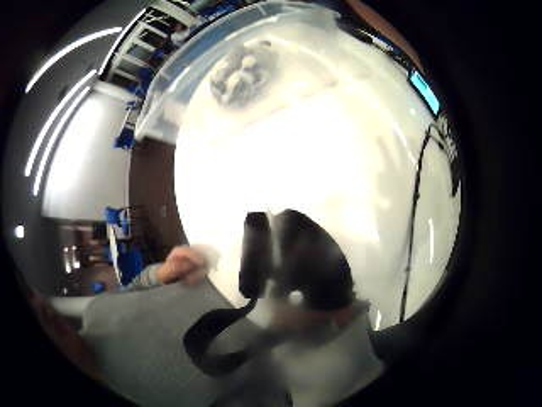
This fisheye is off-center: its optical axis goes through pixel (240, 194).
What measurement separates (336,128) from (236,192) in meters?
0.225

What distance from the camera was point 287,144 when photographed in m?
0.225

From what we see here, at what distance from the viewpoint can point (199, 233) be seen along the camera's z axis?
31.7cm

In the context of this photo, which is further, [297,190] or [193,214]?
[193,214]

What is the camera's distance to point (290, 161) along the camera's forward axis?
21.9 cm

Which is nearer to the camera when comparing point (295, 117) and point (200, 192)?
point (295, 117)

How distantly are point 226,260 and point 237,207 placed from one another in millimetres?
120

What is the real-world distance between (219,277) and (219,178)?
0.757 feet

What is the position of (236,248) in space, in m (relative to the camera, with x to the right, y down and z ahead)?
(-0.009, 0.110, 0.257)

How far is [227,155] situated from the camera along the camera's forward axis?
29.4 cm

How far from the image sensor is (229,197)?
0.914 feet

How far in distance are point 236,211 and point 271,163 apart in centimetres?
11.7

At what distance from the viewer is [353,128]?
0.162 m

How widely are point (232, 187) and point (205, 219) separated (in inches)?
4.21

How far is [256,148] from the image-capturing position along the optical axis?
258 millimetres

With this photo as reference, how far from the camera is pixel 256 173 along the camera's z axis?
0.252 metres

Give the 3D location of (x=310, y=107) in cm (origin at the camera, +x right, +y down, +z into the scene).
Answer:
(13.5, -16.7, 20.3)

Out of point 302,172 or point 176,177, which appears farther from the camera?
point 176,177

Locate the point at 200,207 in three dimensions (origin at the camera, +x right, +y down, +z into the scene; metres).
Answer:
(-0.100, 0.033, 0.322)

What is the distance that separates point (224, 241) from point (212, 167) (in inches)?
7.01

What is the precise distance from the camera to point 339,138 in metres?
0.175
